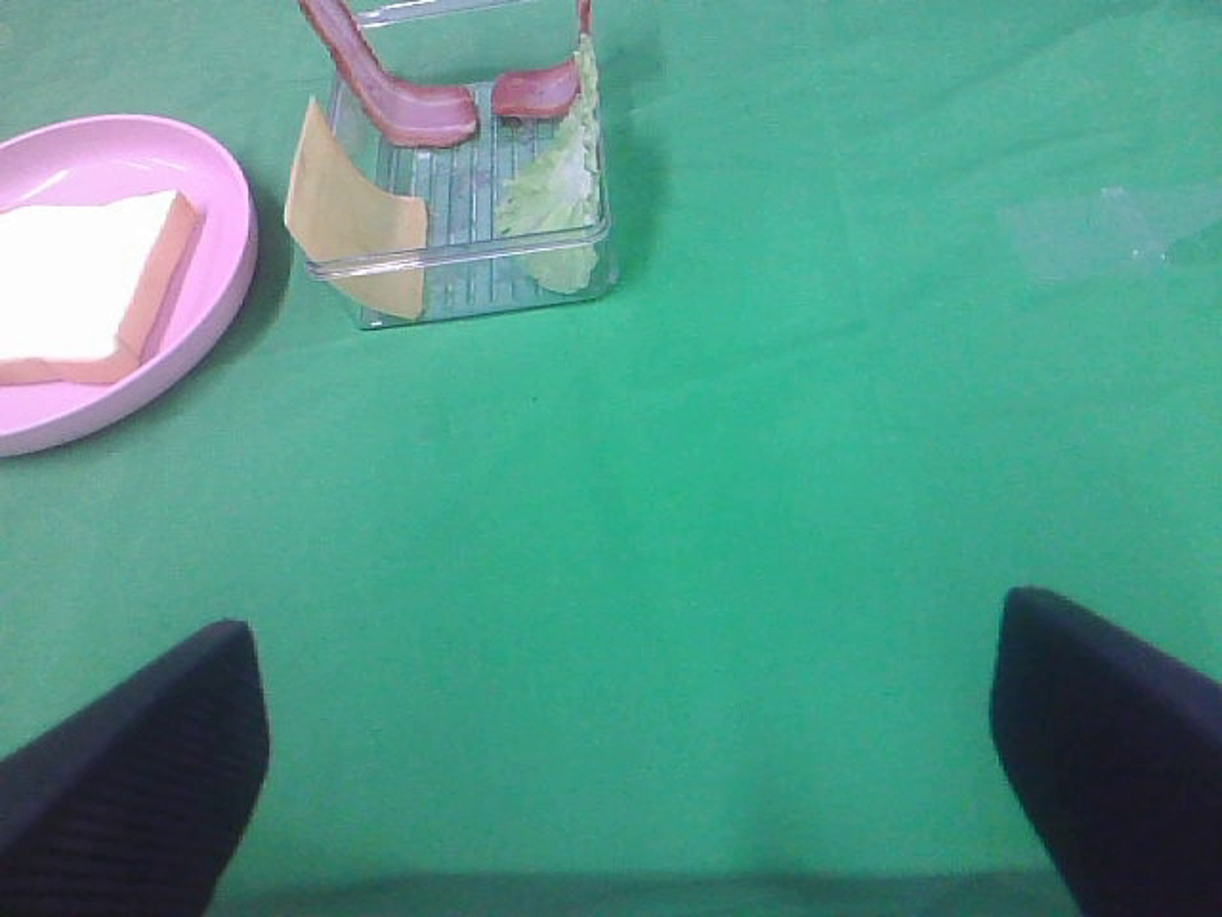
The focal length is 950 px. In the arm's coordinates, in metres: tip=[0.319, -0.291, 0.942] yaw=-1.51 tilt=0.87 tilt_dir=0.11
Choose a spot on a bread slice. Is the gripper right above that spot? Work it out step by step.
Bread slice: pixel (86, 272)
Where the gripper would land: (637, 844)
Error right in the picture ~ -0.251 m
Error up in the picture ~ 0.253 m
Picture right, in the arm's axes = (cos(yaw), sin(yaw)) = (cos(-1.51), sin(-1.51)) = (0.061, -0.998)
Picture up, in the arm's axes = (-sin(yaw), cos(yaw)) = (0.998, 0.061)
Move = error right * picture right + error up * picture up = -0.251 * (0.061, -0.998) + 0.253 * (0.998, 0.061) = (0.237, 0.266) m
Goal = tip + move = (0.319, -0.291) + (0.237, 0.266) = (0.556, -0.025) m
Distance to move = sqrt(0.237**2 + 0.266**2) = 0.356 m
Lined up (within 0.02 m)? 0.356 >= 0.02, so no
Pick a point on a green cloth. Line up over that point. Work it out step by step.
Green cloth: pixel (625, 581)
Where the gripper would land: (637, 844)
Error right in the picture ~ -0.003 m
Error up in the picture ~ 0.090 m
Picture right, in the arm's axes = (cos(yaw), sin(yaw)) = (cos(-1.51), sin(-1.51)) = (0.061, -0.998)
Picture up, in the arm's axes = (-sin(yaw), cos(yaw)) = (0.998, 0.061)
Move = error right * picture right + error up * picture up = -0.003 * (0.061, -0.998) + 0.090 * (0.998, 0.061) = (0.090, 0.008) m
Goal = tip + move = (0.319, -0.291) + (0.090, 0.008) = (0.409, -0.283) m
Distance to move = sqrt(0.090**2 + 0.008**2) = 0.090 m
Lined up to begin with (within 0.02 m)? 0.090 >= 0.02, so no
